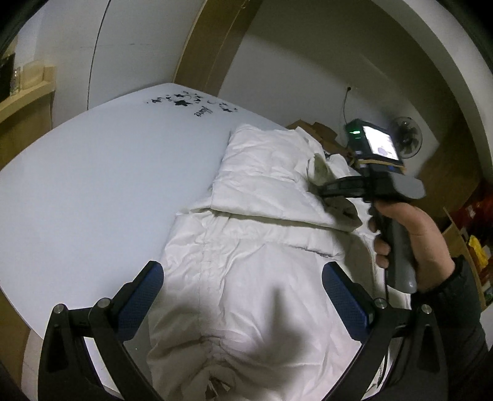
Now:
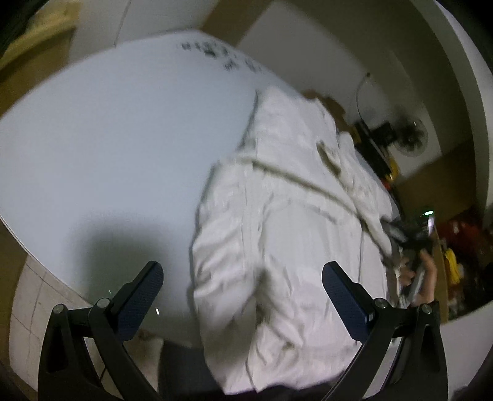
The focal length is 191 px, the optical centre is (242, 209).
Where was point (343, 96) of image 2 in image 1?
[330, 117]
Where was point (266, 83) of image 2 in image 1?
[239, 121]
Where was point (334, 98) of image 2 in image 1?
[321, 122]
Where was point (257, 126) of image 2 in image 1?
[221, 167]
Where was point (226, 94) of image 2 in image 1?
[195, 142]
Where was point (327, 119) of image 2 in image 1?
[313, 144]
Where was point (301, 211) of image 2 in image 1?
[279, 253]
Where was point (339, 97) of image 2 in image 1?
[326, 120]
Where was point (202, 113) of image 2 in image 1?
[166, 166]
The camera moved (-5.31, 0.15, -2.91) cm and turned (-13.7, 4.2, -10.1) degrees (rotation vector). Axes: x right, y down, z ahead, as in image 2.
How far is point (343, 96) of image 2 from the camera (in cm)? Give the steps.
Match in image 1: (330, 117)
Lens distortion: too large to triangulate
Estimated depth ≈ 151.7 cm
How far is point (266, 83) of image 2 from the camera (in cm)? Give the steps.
Match in image 1: (239, 121)
Lens distortion: too large to triangulate
Estimated depth ≈ 49.2 cm
